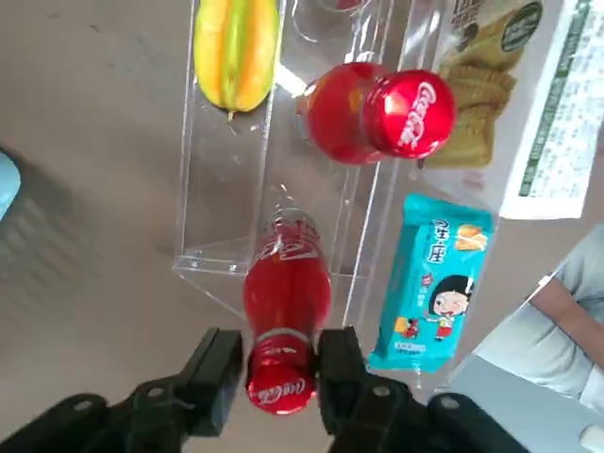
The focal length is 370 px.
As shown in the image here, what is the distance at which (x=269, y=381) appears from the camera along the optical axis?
0.391ft

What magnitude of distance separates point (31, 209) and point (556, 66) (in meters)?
0.431

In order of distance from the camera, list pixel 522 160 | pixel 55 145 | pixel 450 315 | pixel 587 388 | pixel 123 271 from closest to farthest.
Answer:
1. pixel 522 160
2. pixel 450 315
3. pixel 55 145
4. pixel 123 271
5. pixel 587 388

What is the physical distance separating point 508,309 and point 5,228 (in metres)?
0.574

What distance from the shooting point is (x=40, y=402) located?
424mm

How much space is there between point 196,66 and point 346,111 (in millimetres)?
197

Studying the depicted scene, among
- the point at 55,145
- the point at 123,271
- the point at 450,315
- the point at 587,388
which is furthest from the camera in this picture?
the point at 587,388

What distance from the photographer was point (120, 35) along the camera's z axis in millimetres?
325

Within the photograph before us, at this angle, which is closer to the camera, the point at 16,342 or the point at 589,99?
the point at 589,99

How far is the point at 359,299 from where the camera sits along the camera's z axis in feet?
1.384

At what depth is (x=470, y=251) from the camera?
0.217m

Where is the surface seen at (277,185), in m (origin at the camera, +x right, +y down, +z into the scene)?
(-0.028, -0.047, 0.381)

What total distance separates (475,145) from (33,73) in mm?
375

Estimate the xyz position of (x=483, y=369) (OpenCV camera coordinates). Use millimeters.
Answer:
(493, 384, 1000)

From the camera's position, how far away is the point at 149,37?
328 millimetres

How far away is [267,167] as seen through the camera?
1.226 feet

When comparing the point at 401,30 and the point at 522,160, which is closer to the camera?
the point at 522,160

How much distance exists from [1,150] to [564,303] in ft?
3.071

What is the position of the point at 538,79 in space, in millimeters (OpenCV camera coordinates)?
(85, -55, 132)

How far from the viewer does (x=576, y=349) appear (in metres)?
0.766

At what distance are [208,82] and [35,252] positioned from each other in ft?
0.839

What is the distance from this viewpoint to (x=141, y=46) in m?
0.329

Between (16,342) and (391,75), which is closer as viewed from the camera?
(391,75)
